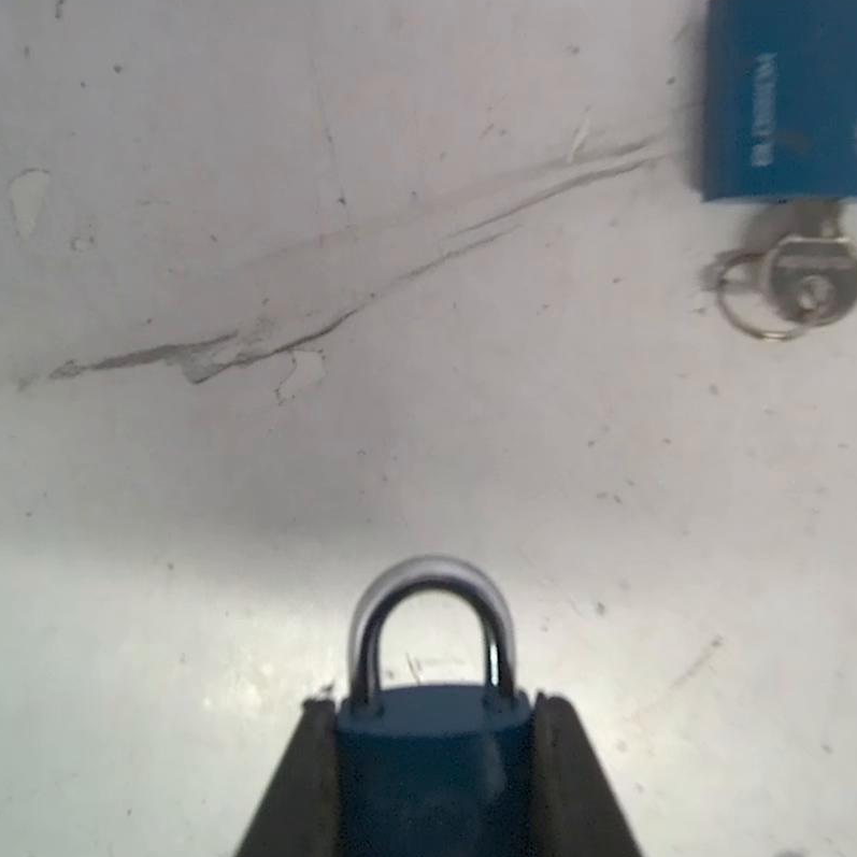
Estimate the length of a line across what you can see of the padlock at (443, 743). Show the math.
Real size ~ 2.3 cm
Edge pixels: (336, 743), (530, 743)
Size in the image = 530 - 336 = 194 px
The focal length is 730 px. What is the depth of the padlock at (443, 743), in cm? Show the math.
Distance from the camera = focal length * real size / size in the image = 730 * 2.3 / 194 = 8.7 cm
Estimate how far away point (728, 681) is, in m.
0.14
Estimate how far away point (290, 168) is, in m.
0.13
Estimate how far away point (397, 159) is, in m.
0.13
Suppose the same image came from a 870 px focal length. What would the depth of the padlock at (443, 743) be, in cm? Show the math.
Distance from the camera = focal length * real size / size in the image = 870 * 2.3 / 194 = 10.3 cm
